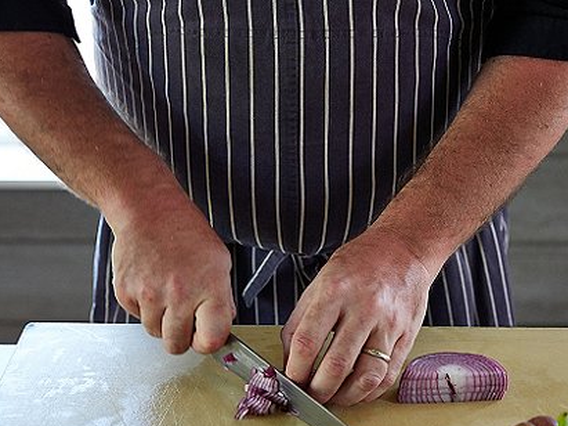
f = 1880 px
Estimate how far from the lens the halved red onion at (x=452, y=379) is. About 5.1 ft.
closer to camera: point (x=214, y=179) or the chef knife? The chef knife.
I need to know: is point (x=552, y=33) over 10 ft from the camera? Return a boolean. False
